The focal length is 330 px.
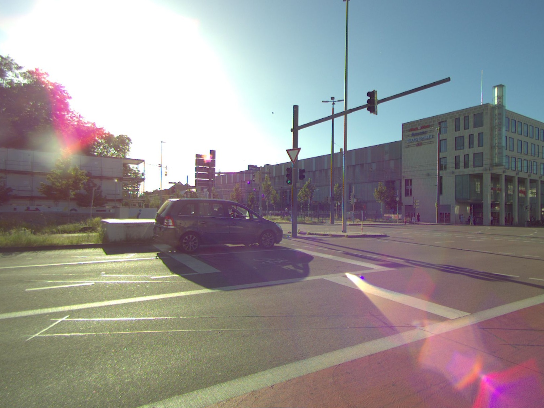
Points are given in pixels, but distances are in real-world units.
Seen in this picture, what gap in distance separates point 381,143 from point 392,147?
126 inches

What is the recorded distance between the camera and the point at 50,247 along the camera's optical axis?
1028 centimetres

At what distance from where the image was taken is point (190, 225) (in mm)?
10147

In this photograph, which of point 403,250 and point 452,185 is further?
point 452,185

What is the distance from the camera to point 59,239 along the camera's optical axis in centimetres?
1099

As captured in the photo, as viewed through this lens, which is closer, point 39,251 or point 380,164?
point 39,251

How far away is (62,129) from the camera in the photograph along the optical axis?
54.1 m

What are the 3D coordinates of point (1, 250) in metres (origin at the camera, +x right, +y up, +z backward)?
(-7.56, -1.26, -9.51)

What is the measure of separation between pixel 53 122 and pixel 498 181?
75.0 metres

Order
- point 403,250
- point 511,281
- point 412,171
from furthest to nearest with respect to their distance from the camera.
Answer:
point 412,171, point 403,250, point 511,281

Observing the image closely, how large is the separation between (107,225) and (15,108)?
1788 inches

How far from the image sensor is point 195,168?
32725 millimetres

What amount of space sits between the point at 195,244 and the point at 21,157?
40.5m

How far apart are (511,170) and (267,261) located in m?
73.3

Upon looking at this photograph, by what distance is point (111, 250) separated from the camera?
9.95 meters

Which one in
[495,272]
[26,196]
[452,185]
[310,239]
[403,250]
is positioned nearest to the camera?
[495,272]

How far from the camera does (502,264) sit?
8658mm

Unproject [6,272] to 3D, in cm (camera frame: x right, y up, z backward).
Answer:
(-539, -133, -691)

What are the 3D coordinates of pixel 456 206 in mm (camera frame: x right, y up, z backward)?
(35992, -581, -64741)

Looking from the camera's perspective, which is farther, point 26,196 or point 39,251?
point 26,196

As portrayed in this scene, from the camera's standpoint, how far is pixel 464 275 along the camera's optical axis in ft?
23.9

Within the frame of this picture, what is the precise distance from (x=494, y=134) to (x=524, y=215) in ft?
66.9

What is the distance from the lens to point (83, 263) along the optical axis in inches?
316
